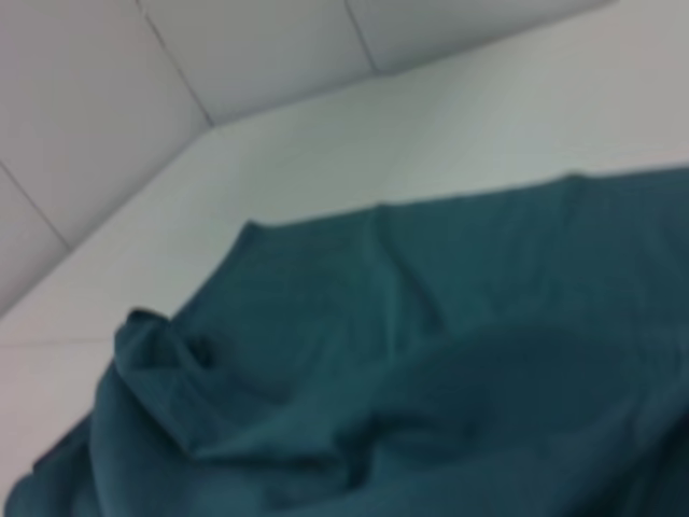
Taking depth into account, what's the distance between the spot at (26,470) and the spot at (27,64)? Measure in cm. roughly 68.3 cm
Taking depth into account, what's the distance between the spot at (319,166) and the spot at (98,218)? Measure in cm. roughly 46.4 cm
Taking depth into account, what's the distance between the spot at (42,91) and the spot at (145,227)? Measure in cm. roughly 28.7 cm
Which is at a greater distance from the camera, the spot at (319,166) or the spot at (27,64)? the spot at (27,64)
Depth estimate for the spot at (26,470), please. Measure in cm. roughly 56.9 cm
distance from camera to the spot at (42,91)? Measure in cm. roughly 102.3 cm
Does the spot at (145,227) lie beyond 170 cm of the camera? no
